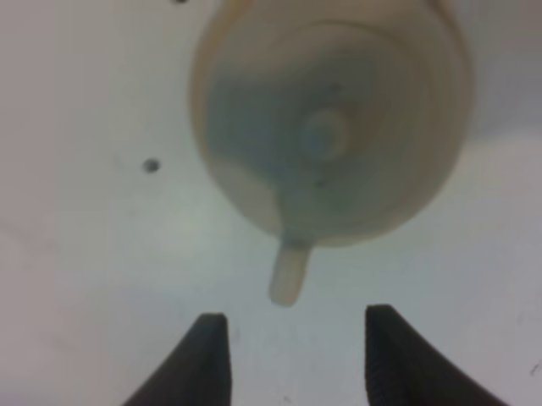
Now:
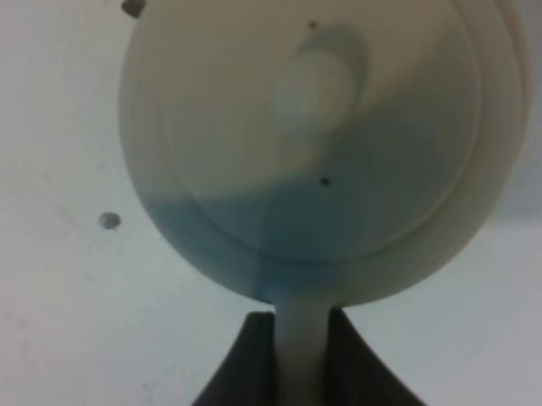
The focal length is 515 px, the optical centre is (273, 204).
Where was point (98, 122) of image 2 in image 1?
[139, 86]
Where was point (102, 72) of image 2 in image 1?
[142, 47]
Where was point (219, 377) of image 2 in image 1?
on the gripper
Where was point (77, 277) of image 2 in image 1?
[121, 212]
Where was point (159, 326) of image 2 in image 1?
[186, 252]
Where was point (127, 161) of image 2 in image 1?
[162, 117]
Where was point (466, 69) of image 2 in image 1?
[421, 39]
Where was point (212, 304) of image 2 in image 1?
[228, 233]
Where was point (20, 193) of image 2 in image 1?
[77, 144]
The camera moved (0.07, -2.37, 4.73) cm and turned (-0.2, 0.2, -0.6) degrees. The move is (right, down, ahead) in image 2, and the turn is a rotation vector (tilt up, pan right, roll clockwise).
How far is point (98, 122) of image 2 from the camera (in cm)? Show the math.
In image 1: (139, 86)
Lens distortion: small
With the camera's turn undone = (139, 86) rotated by (0.2, -0.2, 0.6) degrees = (138, 83)
Shift in x = 138 - 98 = 40 px
Pixels from centre = 138 - 273 = -135 px
Depth = (focal length · move right - pixels from centre · move ahead) / shift = (515 · 0.07 - (-135) · 4.73) / 40 = (36.05 - (-638.55)) / 40 = 674.6 / 40 = 16.9 cm
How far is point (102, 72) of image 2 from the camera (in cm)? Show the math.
In image 1: (142, 47)
Lens distortion: small
With the camera's turn undone = (142, 47) rotated by (0.2, -0.2, 0.6) degrees = (142, 44)
Shift in x = 142 - 102 = 40 px
Pixels from centre = 142 - 273 = -131 px
Depth = (focal length · move right - pixels from centre · move ahead) / shift = (515 · 0.07 - (-131) · 4.73) / 40 = (36.05 - (-619.63)) / 40 = 655.68 / 40 = 16.4 cm
